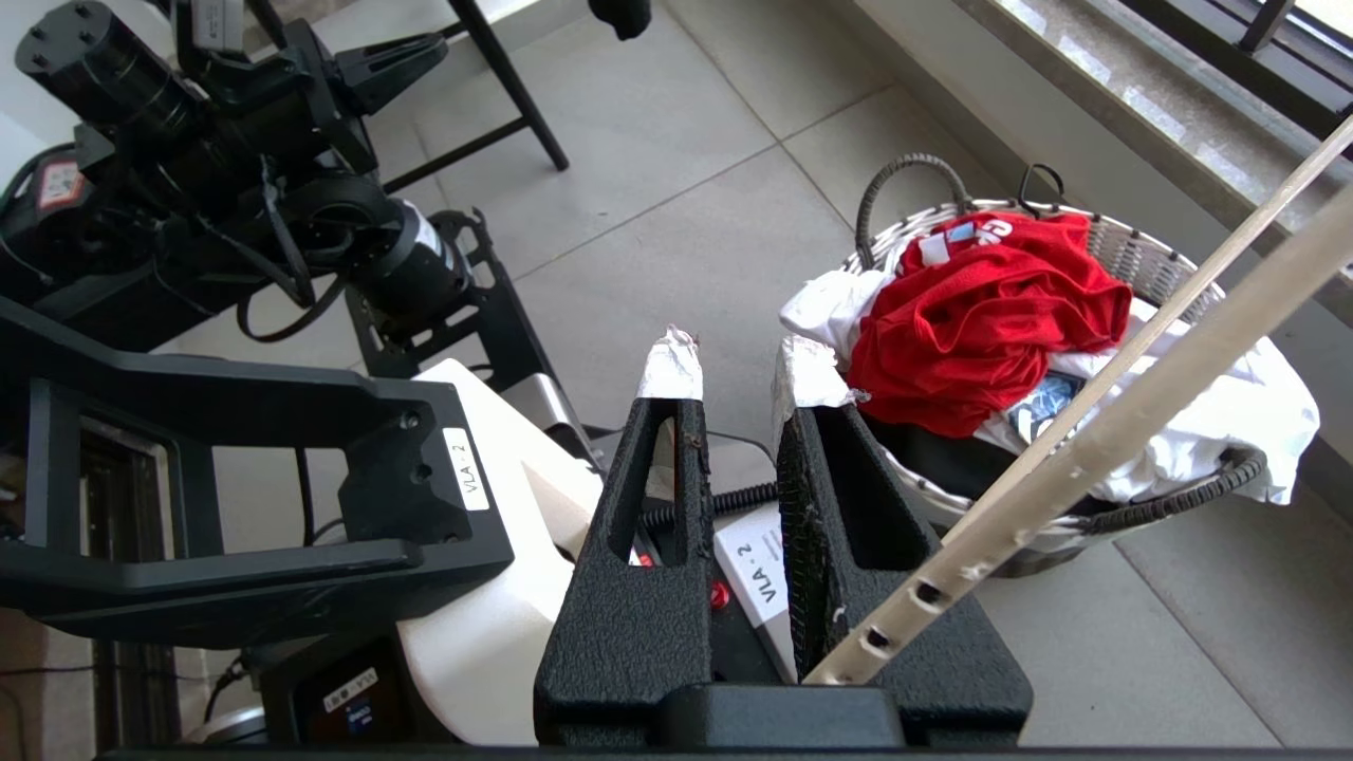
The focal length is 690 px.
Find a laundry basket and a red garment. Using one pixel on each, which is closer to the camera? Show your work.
Laundry basket: pixel (1138, 260), depth: about 67.1 cm
Red garment: pixel (1021, 299), depth: about 55.3 cm
Compare the depths: 55.3 < 67.1
Closer: red garment
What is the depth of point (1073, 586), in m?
0.850
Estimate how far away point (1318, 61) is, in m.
0.699
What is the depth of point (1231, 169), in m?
0.735
